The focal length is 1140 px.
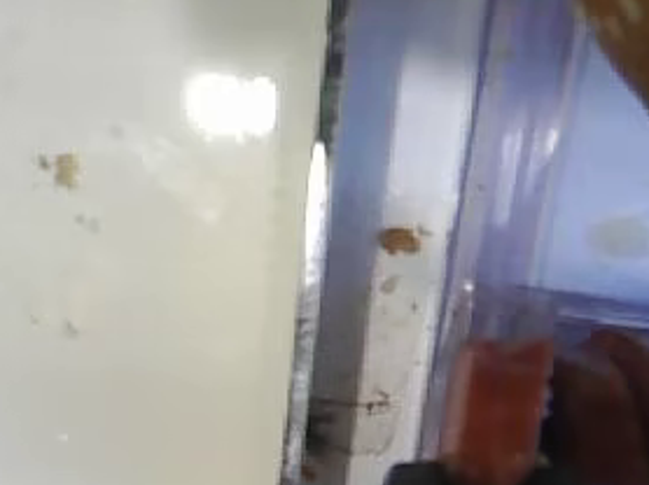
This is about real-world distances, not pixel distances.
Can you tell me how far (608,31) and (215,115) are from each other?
80 mm

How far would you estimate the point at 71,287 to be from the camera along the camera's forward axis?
0.639 feet

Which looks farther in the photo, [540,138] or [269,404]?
[269,404]

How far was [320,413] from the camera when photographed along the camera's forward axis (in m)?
0.201

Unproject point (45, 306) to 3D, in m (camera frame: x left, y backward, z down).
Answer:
(0.045, -0.197, 0.011)

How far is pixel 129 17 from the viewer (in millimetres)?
174

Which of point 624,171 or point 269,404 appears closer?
point 624,171

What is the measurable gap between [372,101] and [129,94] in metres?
0.037

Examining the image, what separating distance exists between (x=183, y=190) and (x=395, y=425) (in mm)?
55

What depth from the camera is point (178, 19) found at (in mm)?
173

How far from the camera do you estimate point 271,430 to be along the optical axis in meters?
0.201

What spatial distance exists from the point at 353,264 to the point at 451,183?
2.2cm

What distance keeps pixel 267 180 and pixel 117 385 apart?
0.047m

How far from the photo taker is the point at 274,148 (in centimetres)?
17.9

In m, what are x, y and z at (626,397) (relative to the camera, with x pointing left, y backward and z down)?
(-0.039, -0.143, 0.020)

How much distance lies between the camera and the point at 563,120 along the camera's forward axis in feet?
0.567

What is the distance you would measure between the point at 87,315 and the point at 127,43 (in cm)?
4.8

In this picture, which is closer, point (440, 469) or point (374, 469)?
point (440, 469)

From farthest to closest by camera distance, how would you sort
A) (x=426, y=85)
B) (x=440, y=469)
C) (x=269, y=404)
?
1. (x=269, y=404)
2. (x=426, y=85)
3. (x=440, y=469)

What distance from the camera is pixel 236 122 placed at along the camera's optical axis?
17.8cm

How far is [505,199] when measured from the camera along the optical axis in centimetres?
18.0

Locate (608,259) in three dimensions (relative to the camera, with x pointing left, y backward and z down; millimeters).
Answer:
(-46, -181, 3)

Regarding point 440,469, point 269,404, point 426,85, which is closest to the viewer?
point 440,469
